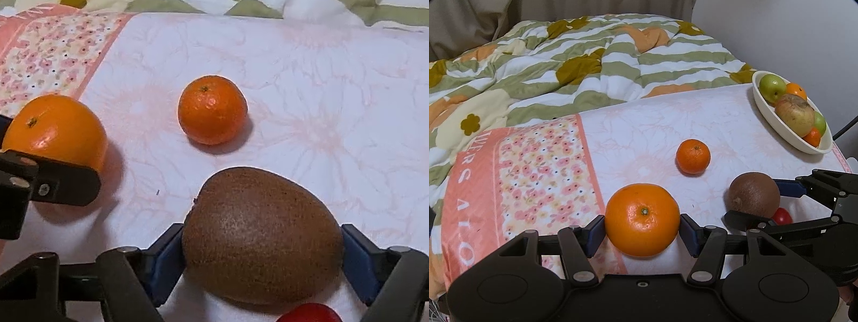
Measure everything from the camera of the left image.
Exceeds 2.3 centimetres in width: the little orange located at (212, 109)? Return a boolean.
True
I want to know how far the brown kiwi located at (261, 235) is from the camera.
12.2 centimetres
closer to camera: the small red fruit located at (309, 320) or the little orange located at (212, 109)?
The small red fruit
